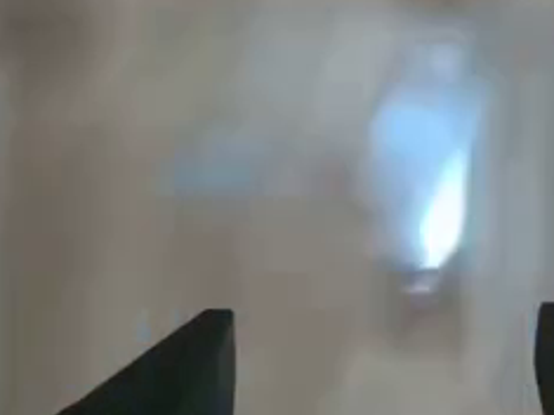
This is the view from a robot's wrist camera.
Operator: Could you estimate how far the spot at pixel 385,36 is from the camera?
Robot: 25.8 cm
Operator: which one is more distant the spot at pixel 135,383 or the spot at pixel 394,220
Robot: the spot at pixel 394,220
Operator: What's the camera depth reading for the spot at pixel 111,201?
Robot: 25.7 cm
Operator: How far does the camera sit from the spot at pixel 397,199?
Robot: 25.7 cm
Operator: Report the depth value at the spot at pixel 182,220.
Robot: 25.7 cm
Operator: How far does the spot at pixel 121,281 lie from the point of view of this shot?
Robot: 25.7 cm
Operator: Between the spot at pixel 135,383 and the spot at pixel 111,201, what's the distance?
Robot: 18.0 cm
